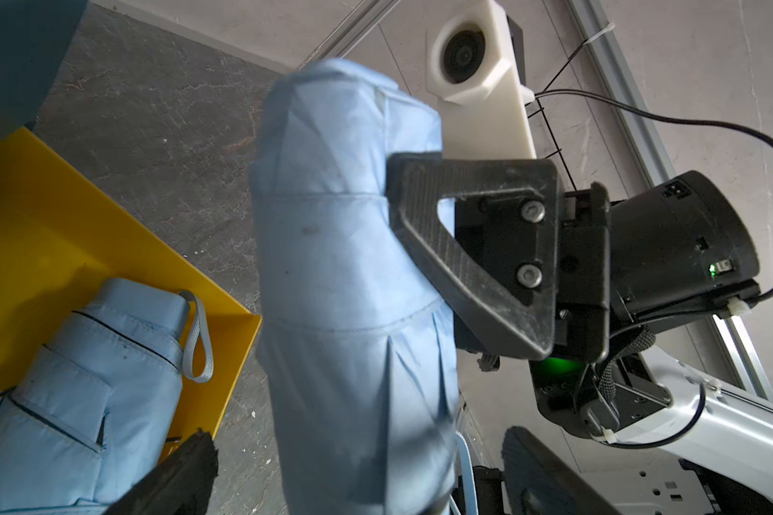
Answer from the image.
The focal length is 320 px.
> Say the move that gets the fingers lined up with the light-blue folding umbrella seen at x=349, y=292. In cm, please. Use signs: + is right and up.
[-0.2, +5.2]
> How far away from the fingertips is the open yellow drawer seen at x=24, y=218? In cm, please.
23.5
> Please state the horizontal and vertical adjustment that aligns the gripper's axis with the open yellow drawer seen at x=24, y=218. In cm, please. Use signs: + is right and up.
[-19.9, +2.7]
